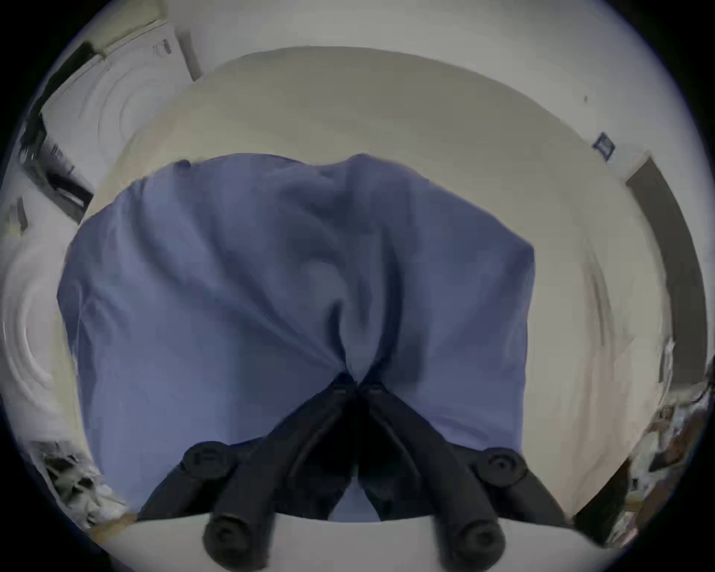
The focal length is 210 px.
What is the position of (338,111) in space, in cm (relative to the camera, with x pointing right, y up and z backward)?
(-3.0, 27.8, -25.8)

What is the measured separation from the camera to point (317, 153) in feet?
0.659

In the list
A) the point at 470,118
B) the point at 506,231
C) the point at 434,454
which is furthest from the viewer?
the point at 470,118

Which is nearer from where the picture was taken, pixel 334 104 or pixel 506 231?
pixel 506 231

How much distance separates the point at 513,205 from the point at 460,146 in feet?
0.357

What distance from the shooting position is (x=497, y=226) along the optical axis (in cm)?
16.3

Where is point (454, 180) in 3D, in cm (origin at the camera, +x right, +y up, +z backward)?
(9.7, 10.7, -18.1)

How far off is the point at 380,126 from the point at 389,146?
2.41 inches

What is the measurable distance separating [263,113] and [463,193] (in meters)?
0.380

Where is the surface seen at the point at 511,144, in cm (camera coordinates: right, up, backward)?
(25.2, 23.5, -23.3)

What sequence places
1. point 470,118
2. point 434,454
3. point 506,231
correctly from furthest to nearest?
point 470,118 → point 506,231 → point 434,454

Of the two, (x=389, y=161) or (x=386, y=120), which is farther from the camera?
(x=386, y=120)

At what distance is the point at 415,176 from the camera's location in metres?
0.177

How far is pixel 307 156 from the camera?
0.654 feet

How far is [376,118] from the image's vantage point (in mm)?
241

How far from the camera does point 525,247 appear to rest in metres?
0.159

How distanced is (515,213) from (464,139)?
0.141 metres

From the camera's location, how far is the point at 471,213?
0.546 feet

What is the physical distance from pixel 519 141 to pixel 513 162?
4.65 inches

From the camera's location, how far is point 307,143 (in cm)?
21.2

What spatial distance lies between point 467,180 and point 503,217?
0.181 ft

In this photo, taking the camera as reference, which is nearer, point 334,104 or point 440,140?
point 440,140

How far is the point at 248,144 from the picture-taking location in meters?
0.224
